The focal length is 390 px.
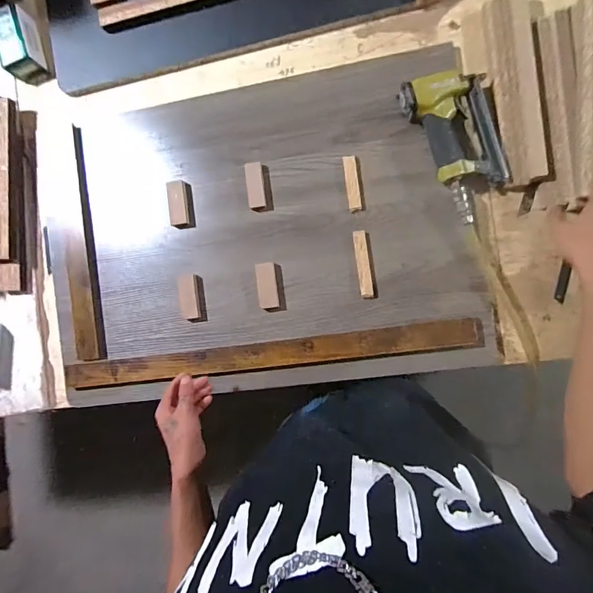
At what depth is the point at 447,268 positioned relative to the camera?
65.3 cm

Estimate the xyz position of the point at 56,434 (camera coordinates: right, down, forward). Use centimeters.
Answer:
(-103.5, 59.3, 169.9)

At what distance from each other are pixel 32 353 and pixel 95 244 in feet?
0.849

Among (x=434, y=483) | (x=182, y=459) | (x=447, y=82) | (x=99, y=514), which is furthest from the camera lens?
(x=99, y=514)

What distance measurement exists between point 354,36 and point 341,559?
2.561 ft

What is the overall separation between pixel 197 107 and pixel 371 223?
394 mm

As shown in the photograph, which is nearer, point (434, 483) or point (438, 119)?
point (434, 483)

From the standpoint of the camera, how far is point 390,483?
306 millimetres

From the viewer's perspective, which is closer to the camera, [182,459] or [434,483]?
[434,483]

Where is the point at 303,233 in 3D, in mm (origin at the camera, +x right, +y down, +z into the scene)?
(13, -113, 708)

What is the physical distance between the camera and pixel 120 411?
6.127ft

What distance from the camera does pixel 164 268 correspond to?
735 millimetres

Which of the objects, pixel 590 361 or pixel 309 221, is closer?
pixel 590 361

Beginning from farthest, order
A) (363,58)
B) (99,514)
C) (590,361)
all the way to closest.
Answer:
(99,514) → (363,58) → (590,361)

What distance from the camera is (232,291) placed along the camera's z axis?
0.716 metres

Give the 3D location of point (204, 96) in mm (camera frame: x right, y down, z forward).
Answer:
(-172, -376, 741)

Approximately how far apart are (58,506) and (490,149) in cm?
206.1

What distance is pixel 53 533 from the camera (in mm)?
1681

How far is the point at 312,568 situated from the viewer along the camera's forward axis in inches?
9.71

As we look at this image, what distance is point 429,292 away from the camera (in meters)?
0.658

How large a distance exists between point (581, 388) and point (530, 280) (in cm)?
29.7

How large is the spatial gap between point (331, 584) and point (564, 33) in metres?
0.811

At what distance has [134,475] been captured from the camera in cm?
186.0
